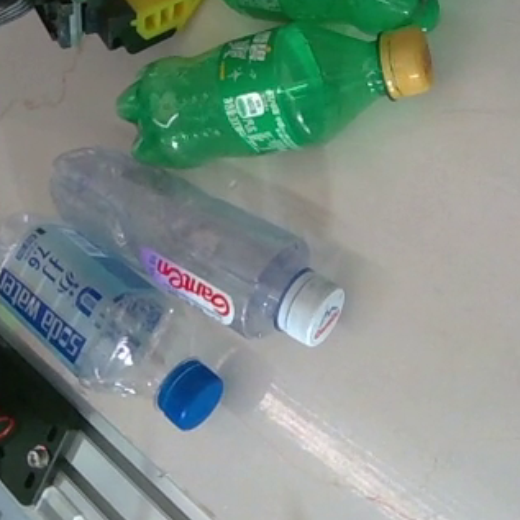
(1) Which of the white cap at pixel (312,304) or the bottle at pixel (240,268) would need the larger backdrop to be photographed in full?
Solution: the bottle
(2) Listing the white cap at pixel (312,304) and the blue cap at pixel (192,389) by position from left to right, someone accidentally reversed the order. Which ended up first, the white cap at pixel (312,304) or the blue cap at pixel (192,389)?
Solution: the white cap
(3) If the robot grabbed the blue cap at pixel (192,389) when it meant to grab the white cap at pixel (312,304), did it err to the right or left?
Solution: left
(4) Sweeping a ruler's edge bottom-to-top across the picture, which object does it meet first, the blue cap at pixel (192,389) or the white cap at pixel (312,304)?
Solution: the blue cap
